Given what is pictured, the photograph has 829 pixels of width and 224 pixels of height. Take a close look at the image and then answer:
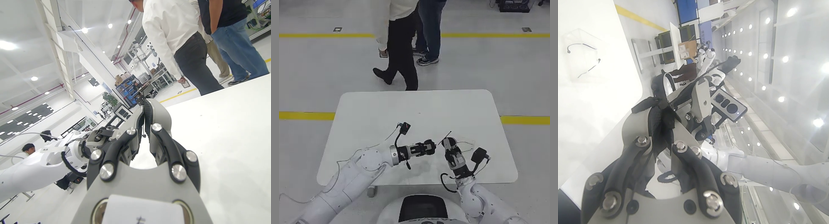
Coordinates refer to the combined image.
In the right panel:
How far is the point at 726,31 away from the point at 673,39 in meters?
6.119

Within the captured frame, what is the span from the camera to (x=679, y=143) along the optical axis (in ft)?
0.305

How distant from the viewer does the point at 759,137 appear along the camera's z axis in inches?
238.21

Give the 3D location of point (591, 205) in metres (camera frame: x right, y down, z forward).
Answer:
(-0.050, 0.046, 0.056)

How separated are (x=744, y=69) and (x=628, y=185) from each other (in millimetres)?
7466

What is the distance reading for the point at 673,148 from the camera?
91 millimetres

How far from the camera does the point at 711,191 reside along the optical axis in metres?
0.069

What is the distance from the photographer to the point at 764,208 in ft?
16.617

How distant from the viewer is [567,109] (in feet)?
0.690

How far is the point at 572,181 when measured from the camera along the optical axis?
459 millimetres

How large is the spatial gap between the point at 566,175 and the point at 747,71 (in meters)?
7.389

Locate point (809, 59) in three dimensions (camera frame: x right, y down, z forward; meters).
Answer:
(3.231, -1.532, 4.713)

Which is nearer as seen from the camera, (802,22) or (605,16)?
(605,16)

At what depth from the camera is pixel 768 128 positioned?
618.0 centimetres

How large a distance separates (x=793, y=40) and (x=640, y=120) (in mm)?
6246

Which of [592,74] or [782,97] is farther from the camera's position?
[782,97]
